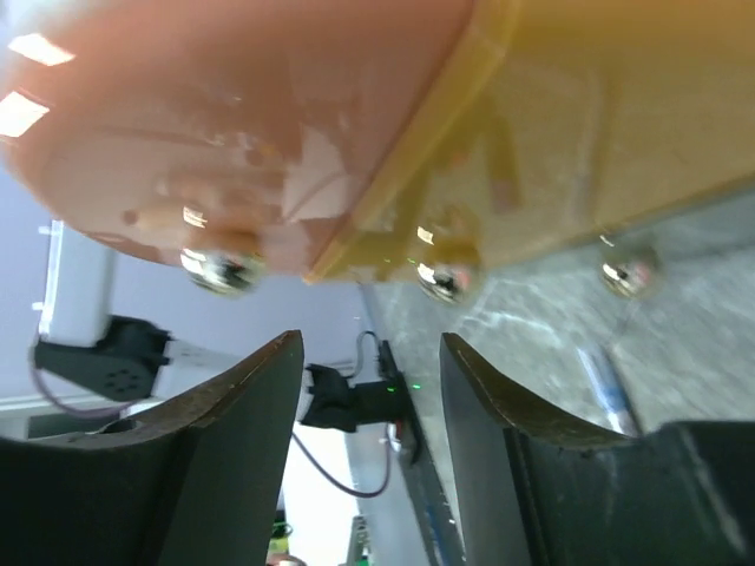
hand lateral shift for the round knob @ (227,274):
1.7 inches left
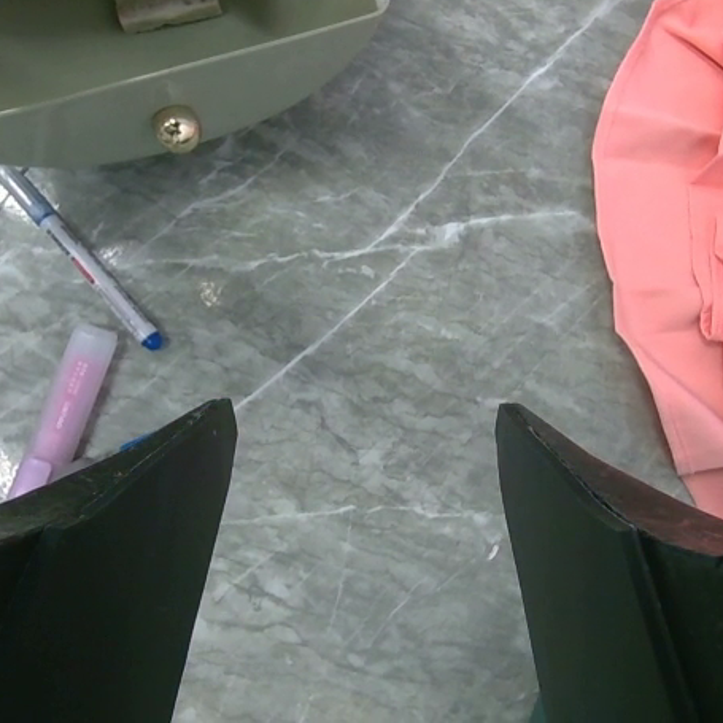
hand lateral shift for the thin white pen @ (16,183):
7.9 inches left
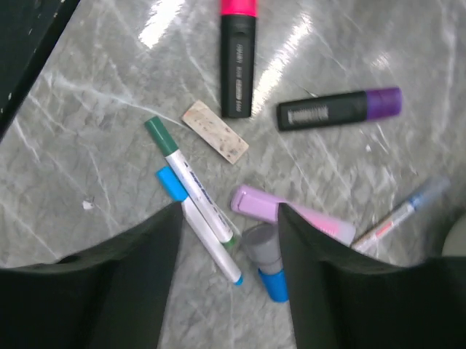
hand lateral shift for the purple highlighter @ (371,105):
4.5 inches right
